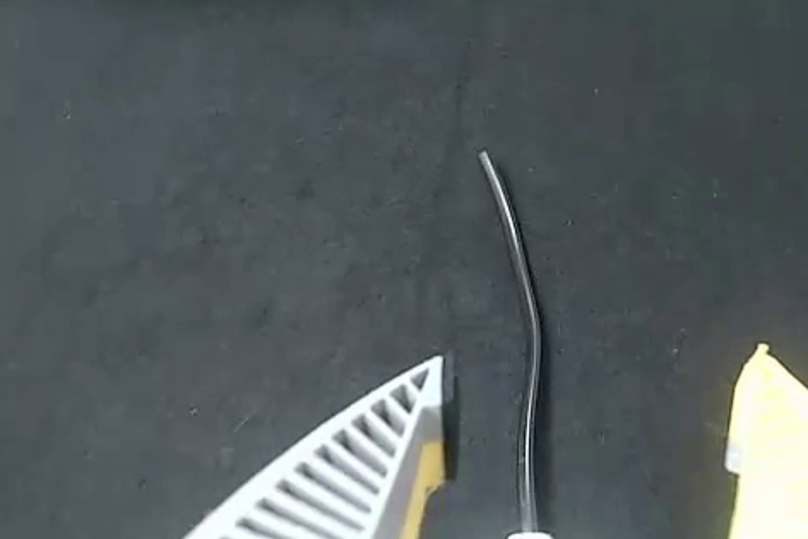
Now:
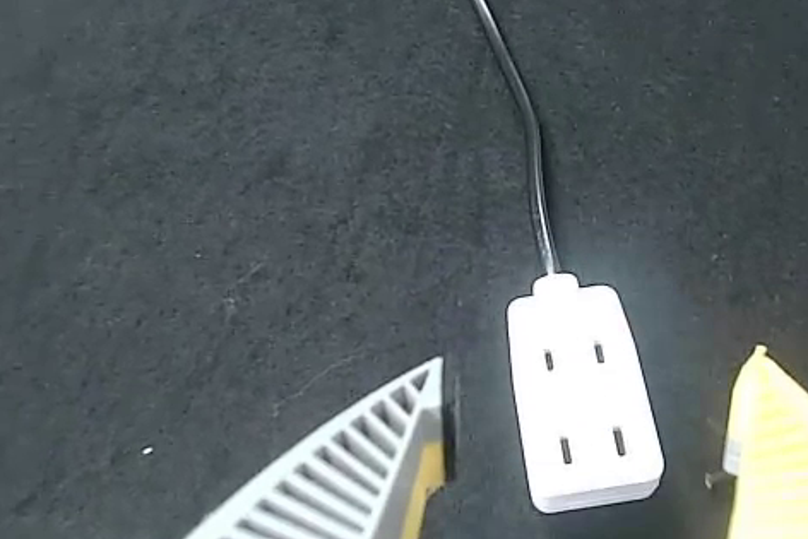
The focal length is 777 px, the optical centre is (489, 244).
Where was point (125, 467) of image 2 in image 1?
out of view
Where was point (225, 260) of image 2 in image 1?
[219, 412]
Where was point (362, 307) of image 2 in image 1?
hidden
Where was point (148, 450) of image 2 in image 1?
out of view
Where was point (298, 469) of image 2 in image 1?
on the gripper
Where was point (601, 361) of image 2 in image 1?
moved
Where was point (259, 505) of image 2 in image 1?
on the gripper
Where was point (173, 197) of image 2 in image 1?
[168, 358]
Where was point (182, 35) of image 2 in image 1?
[168, 206]
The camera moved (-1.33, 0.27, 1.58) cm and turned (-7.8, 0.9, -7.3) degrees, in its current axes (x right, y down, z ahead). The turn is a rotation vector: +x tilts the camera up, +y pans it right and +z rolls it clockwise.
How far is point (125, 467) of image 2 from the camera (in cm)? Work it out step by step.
Match in image 1: out of view, so can't triangulate
Depth by eye ~ 18.9 cm
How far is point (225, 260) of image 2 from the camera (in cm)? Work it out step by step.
Match in image 1: (219, 412)
Lens distortion: small
Without the rotation = (219, 412) rotated by (7.8, -0.9, 7.3) degrees = (198, 269)
Disparity in x = 198 - 225 = -27 px
Pixels from centre = 198 - 489 = -291 px
Depth = (focal length * move right - pixels from centre * move ahead) / disparity = (777 * (-1.33) - (-291) * 1.58) / (-27) = (-1033.41 - (-459.78)) / (-27) = -573.63 / (-27) = 21.2 cm
